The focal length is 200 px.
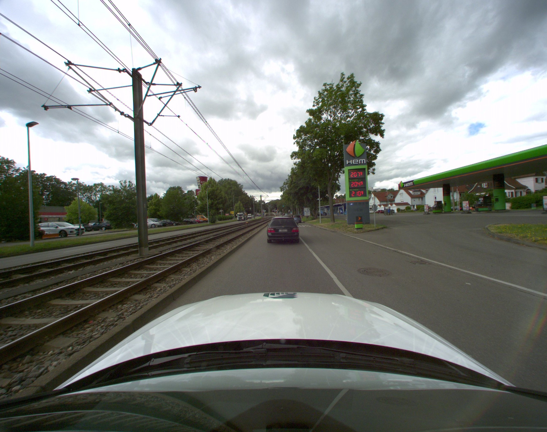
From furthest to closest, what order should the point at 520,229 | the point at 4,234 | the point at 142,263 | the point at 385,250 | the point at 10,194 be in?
1. the point at 10,194
2. the point at 4,234
3. the point at 520,229
4. the point at 385,250
5. the point at 142,263

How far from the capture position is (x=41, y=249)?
525 inches

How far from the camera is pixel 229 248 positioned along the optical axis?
28.9 ft

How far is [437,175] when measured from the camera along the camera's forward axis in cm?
2734

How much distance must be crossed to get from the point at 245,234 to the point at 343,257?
9941mm

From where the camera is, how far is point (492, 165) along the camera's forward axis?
66.7 ft

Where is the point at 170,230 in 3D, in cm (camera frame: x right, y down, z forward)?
(-1538, 227, 2949)

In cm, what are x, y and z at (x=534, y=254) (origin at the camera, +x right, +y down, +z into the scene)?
(797, 121, 634)

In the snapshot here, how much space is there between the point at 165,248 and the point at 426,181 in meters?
34.0

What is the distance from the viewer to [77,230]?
21240 millimetres

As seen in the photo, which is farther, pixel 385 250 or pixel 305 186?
pixel 305 186

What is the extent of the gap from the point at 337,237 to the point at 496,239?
714 centimetres

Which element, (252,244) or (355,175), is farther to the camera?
(355,175)

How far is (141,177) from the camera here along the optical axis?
8228mm

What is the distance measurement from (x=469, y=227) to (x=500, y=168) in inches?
577

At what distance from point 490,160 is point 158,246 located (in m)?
30.0

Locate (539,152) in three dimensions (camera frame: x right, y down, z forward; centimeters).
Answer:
(2127, -496, 1658)

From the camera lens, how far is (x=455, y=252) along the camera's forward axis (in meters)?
7.22

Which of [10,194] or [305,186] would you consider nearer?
[10,194]

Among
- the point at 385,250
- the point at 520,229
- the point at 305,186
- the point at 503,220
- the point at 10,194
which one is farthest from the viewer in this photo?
the point at 305,186

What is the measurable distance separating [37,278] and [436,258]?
11.6 m

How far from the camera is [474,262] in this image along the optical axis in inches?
233

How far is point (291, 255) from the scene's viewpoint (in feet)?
25.8
